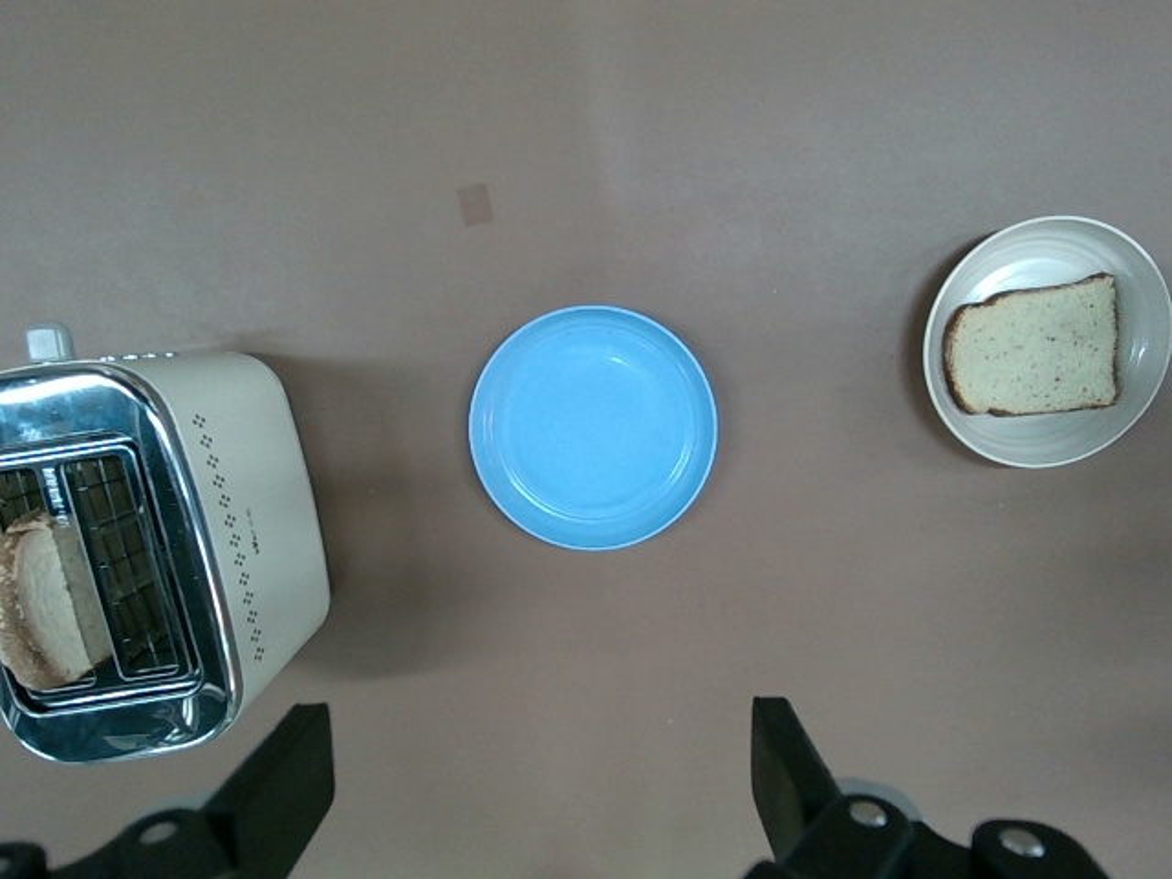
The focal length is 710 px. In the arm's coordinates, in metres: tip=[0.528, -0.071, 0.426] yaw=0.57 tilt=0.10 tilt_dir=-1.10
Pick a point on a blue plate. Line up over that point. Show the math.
Blue plate: pixel (592, 422)
Spot straight below the gripper: (584, 427)
Error right in the image ≈ 0.006 m
Error up in the image ≈ 0.004 m
Image right, in the arm's axes = (cos(yaw), sin(yaw)) = (cos(0.57), sin(0.57)) = (0.842, 0.540)
Image up, in the arm's axes = (-sin(yaw), cos(yaw)) = (-0.540, 0.842)
Move = error right × image right + error up × image up = 0.006 × (0.842, 0.540) + 0.004 × (-0.540, 0.842) = (0.003, 0.007) m
Goal = tip + move = (0.528, -0.071) + (0.003, 0.007) = (0.531, -0.064) m
Length of the move = √(0.003² + 0.007²) = 0.008 m
Lined up before the move (within 0.02 m)? 0.008 < 0.02, so yes
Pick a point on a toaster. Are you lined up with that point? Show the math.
Toaster: pixel (160, 458)
Spot straight below the gripper: (584, 427)
Error right in the image ≈ -0.245 m
Error up in the image ≈ 0.014 m (as if seen from straight overhead; perspective puts the point's pixel below the landing spot)
Image right, in the arm's axes = (cos(yaw), sin(yaw)) = (cos(0.57), sin(0.57)) = (0.842, 0.540)
Image up, in the arm's axes = (-sin(yaw), cos(yaw)) = (-0.540, 0.842)
Move = error right × image right + error up × image up = -0.245 × (0.842, 0.540) + 0.014 × (-0.540, 0.842) = (-0.214, -0.121) m
Goal = tip + move = (0.528, -0.071) + (-0.214, -0.121) = (0.314, -0.192) m
Length of the move = √((-0.214)² + (-0.121)²) = 0.246 m
Lined up (within 0.02 m)? 0.246 ≥ 0.02, so no
